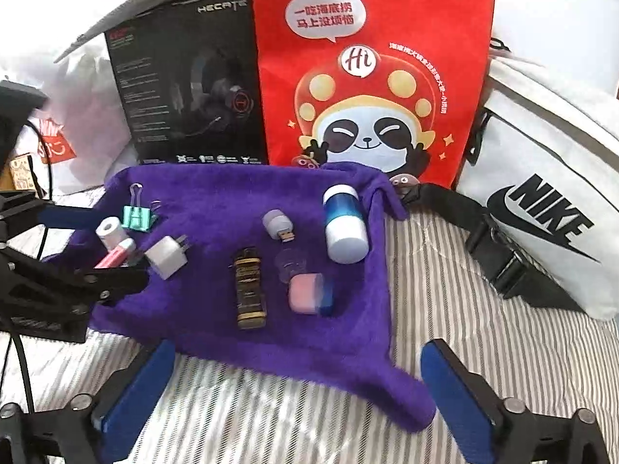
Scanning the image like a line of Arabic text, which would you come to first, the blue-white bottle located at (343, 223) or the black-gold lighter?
The blue-white bottle.
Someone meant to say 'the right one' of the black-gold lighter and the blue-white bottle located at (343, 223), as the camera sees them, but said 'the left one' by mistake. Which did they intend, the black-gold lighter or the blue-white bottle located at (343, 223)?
The blue-white bottle.
